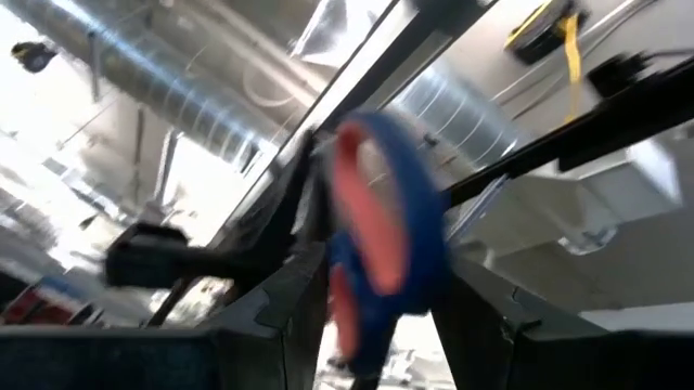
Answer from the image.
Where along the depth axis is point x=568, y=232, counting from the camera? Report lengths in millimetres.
1859 mm
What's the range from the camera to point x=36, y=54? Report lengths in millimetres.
2839 mm
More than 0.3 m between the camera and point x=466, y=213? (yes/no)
yes
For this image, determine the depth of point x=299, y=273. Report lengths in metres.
0.081 m
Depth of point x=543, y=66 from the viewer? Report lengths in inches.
74.0 in
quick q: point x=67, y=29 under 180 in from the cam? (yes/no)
yes
